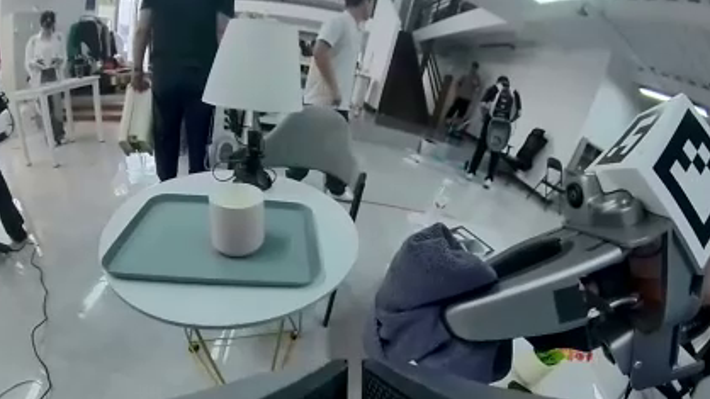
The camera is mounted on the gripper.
Jaw opening for the mug @ (236, 221)? (in millimeters) around 79 millimetres
Please compare the mug @ (236, 221) and the cloth @ (428, 297) and say which is nearer to the camera. the cloth
I need to know which is nearer the camera, the tray @ (169, 250) or the grey chair @ (313, 141). the tray
Give me the depth of the table lamp @ (255, 77). (in millimeters) around 404 millimetres
Whats the length of the mug @ (236, 221)
(in millimeters) around 116 millimetres
